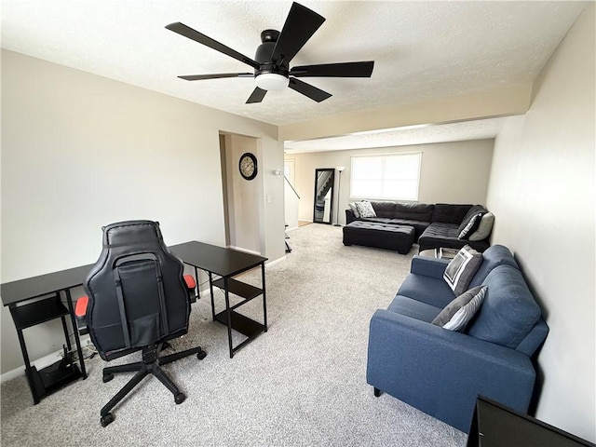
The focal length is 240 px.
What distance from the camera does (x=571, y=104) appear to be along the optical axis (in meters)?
1.31

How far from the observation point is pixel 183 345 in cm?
219

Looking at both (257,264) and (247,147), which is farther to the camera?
(247,147)

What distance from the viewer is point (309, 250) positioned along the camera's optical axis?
16.5 feet

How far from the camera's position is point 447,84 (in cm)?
229

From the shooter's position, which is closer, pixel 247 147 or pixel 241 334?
pixel 241 334

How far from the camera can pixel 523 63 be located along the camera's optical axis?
1886mm

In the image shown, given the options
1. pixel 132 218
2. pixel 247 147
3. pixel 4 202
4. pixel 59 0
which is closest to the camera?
pixel 59 0

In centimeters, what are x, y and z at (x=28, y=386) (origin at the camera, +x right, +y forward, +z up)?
(-196, 174, -119)

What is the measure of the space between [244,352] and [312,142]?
15.3 feet

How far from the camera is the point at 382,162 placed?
6676mm

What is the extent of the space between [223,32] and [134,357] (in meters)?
2.57

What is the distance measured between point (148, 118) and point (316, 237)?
4484 millimetres

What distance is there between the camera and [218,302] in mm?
2951

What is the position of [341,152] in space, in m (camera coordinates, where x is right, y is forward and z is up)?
(1.31, 7.22, 2.15)

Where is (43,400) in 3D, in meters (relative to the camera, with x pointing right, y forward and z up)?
(-1.74, 1.64, -1.21)

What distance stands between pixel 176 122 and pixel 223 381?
2.56m

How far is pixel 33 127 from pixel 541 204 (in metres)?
3.65

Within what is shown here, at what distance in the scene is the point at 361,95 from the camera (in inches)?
101

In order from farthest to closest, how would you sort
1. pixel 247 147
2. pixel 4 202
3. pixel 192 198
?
pixel 247 147 → pixel 192 198 → pixel 4 202

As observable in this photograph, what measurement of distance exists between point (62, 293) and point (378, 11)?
317 centimetres

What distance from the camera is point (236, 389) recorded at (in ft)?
5.66
